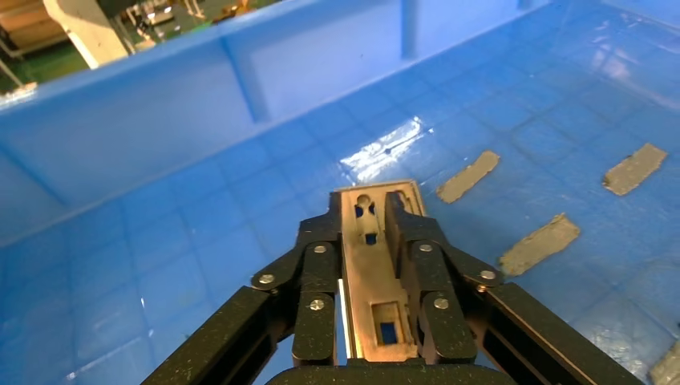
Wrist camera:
Question: Measure the straight-line distance from pixel 45,289 to pixel 355,289. Give it in inches.
Answer: 6.5

Question: Estimate the true distance between the plate near 377,272 and pixel 201,253. Give it in inches.
Answer: 3.8

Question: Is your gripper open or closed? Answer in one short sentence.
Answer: My gripper is closed on a flat metal part.

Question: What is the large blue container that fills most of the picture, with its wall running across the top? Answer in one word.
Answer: Bin

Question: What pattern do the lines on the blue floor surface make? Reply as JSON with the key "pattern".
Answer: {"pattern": "grid"}

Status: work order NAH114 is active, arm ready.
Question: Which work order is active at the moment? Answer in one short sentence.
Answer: The active work order is NAH114.

